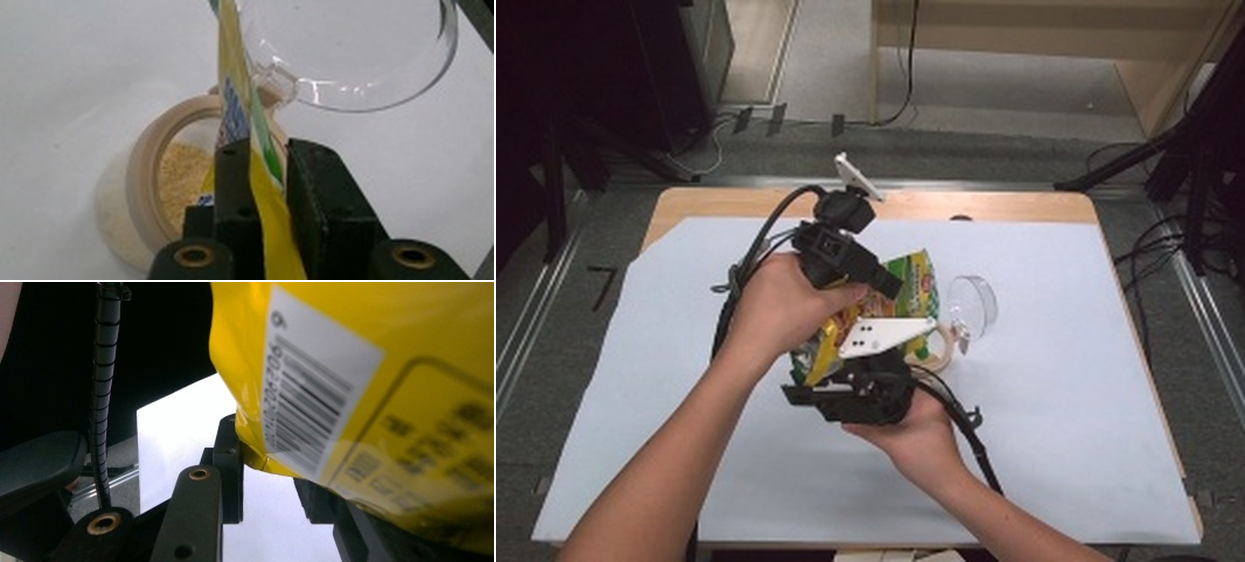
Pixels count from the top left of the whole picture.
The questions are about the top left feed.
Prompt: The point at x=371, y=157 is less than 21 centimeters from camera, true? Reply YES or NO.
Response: NO

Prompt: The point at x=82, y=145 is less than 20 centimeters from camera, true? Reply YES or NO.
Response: NO

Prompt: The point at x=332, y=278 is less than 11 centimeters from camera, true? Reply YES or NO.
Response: YES

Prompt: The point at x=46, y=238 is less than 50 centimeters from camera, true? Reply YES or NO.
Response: YES

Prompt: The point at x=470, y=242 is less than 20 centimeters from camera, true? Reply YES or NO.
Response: NO

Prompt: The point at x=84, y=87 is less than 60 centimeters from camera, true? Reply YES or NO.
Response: YES

